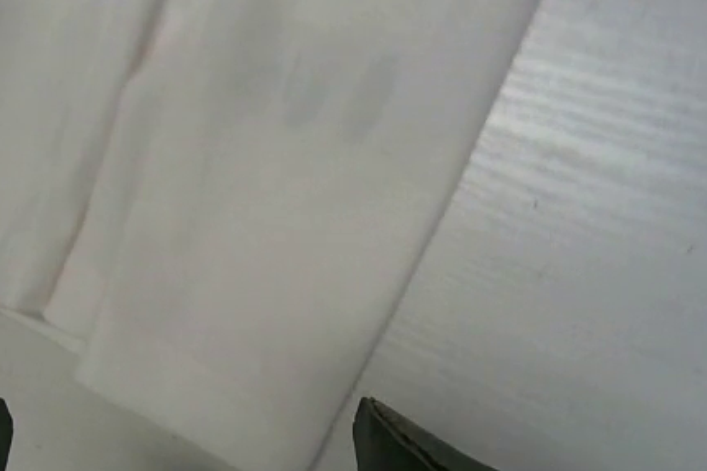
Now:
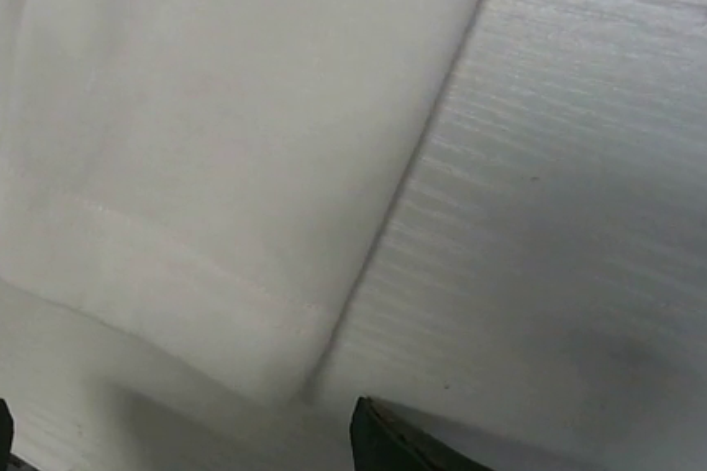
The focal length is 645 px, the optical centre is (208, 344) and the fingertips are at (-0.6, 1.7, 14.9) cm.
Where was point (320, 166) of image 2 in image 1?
[322, 334]
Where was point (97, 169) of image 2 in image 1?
[169, 321]
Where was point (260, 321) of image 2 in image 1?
[272, 429]
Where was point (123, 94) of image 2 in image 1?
[194, 275]
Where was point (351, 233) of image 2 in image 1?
[339, 378]
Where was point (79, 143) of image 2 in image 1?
[159, 302]
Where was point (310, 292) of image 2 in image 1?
[307, 412]
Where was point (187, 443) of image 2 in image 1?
out of view
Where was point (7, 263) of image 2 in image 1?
[96, 377]
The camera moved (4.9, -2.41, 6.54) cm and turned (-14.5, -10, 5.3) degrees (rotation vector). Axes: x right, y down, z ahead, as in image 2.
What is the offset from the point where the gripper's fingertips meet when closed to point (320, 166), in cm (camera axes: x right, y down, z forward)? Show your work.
Same point in image 1: (322, 334)
Lens distortion: small
Corrected for the turn = (322, 334) rotated by (14.5, 10, -5.3) degrees = (441, 144)
Disparity in x = 441 - 320 = 121 px
Pixels from centre = 441 - 208 = 233 px
Depth = (focal length × move right - pixels from centre × move ahead) / disparity = (645 × 4.9 - 233 × 6.54) / 121 = (3160.5 - 1523.82) / 121 = 1636.68 / 121 = 13.5 cm
Right of the camera = (x - centre x) × depth / focal length = (320 - 208) × 13.5 / 645 = 2.3 cm
Down from the camera = (y - centre y) × depth / focal length = (166 - 344) × 13.5 / 645 = -3.7 cm
Offset = (right, down, depth) - fingertips = (2.3, -3.7, 13.5) - (-0.6, 1.7, 14.9) = (2.9, -5.4, -1.4) cm
Would the fingertips close on that exact spot? no
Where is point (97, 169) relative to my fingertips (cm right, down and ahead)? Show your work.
Same point in image 1: (169, 321)
Lens distortion: small
Corrected for the turn = (169, 321) rotated by (14.5, 10, -5.3) degrees = (273, 150)
Disparity in x = 273 - 97 = 176 px
Pixels from centre = 273 - 208 = 65 px
Depth = (focal length × move right - pixels from centre × move ahead) / disparity = (645 × 4.9 - 65 × 6.54) / 176 = (3160.5 - 425.1) / 176 = 2735.4 / 176 = 15.5 cm
Right of the camera = (x - centre x) × depth / focal length = (97 - 208) × 15.5 / 645 = -2.7 cm
Down from the camera = (y - centre y) × depth / focal length = (169 - 344) × 15.5 / 645 = -4.2 cm
Offset = (right, down, depth) - fingertips = (-2.7, -4.2, 15.5) - (-0.6, 1.7, 14.9) = (-2.1, -5.9, 0.6) cm
Would the fingertips close on that exact spot? no
